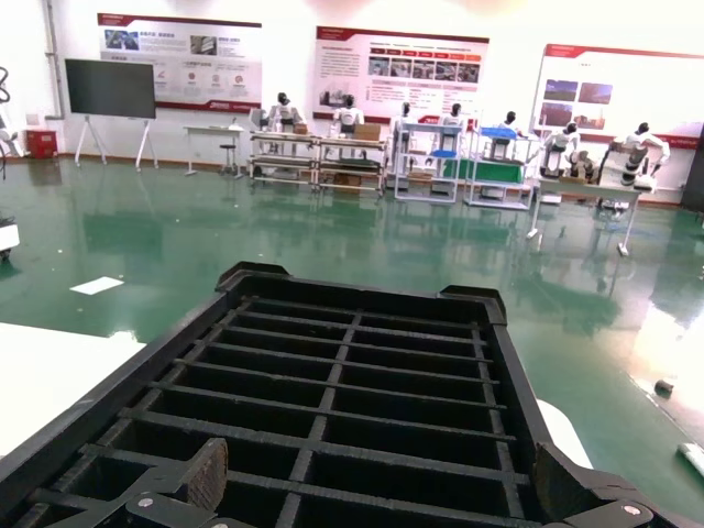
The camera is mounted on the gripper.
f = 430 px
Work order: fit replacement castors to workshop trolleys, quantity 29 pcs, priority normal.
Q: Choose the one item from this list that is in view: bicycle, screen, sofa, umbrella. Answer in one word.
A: Screen
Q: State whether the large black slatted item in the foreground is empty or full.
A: It looks empty, with nothing resting on its slats.
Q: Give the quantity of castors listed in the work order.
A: The work order lists 29 pcs.
Q: Who's farther from the camera here, point [222, 234] or the container @ [352, 385]?
A: point [222, 234]
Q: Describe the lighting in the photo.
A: The lighting is bright, with overexposed patches and glare reflecting off the floor.
Q: Note to self: check how much farther point [167, 129] is from the camera than point [215, 298].
A: 22.1 ft
